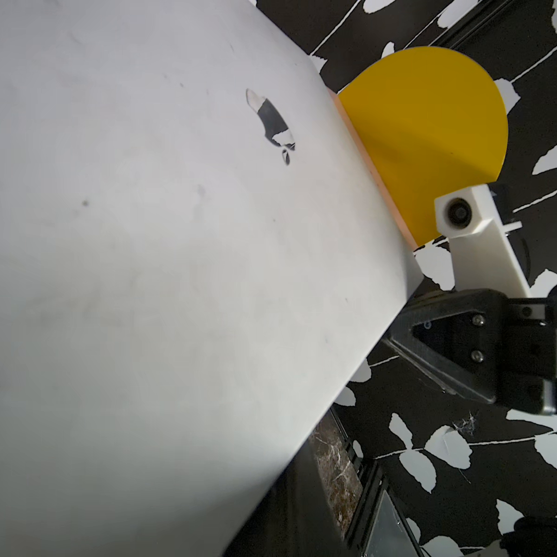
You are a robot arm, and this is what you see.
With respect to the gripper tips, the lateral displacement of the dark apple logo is 3 mm to the left.
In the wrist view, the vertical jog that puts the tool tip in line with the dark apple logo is 75 mm up.
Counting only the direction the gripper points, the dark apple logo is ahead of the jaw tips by 92 mm.
